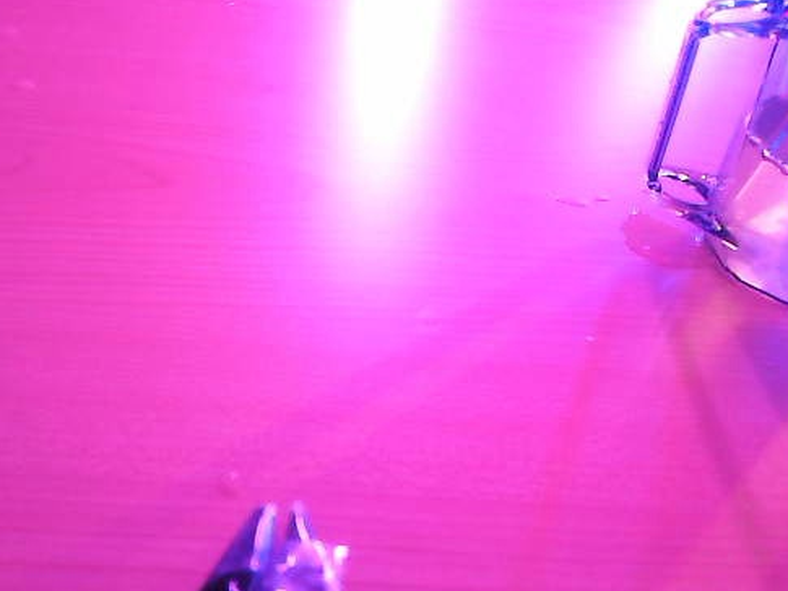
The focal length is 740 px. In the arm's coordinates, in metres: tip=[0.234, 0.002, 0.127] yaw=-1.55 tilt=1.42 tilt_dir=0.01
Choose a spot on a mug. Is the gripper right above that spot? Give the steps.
Mug: at (777, 161)
Where the gripper would land: below the picture
Error right in the picture: about 0.158 m
Error up in the picture: about 0.172 m
Picture right, in the arm's axes = (cos(yaw), sin(yaw)) = (cos(-1.55), sin(-1.55)) = (0.021, -1.000)
Picture up, in the arm's axes = (-sin(yaw), cos(yaw)) = (1.000, 0.021)
Move = error right * picture right + error up * picture up = 0.158 * (0.021, -1.000) + 0.172 * (1.000, 0.021) = (0.175, -0.154) m
New position = tip + move = (0.234, 0.002) + (0.175, -0.154) = (0.409, -0.152) m
Distance to move = sqrt(0.175^2 + (-0.154)^2) = 0.233 m
Lined up (within 0.02 m)? 0.233 >= 0.02, so no
